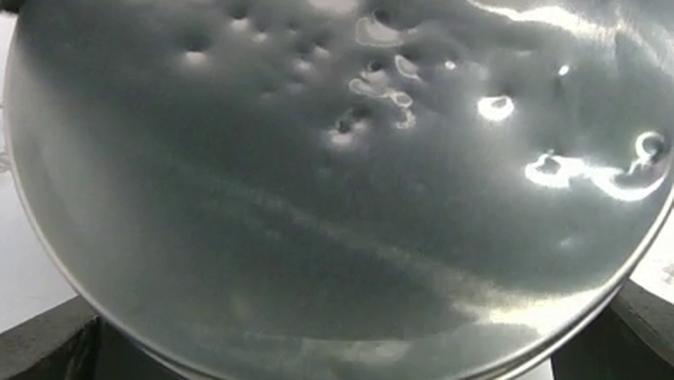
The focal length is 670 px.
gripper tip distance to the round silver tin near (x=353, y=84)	3 inches
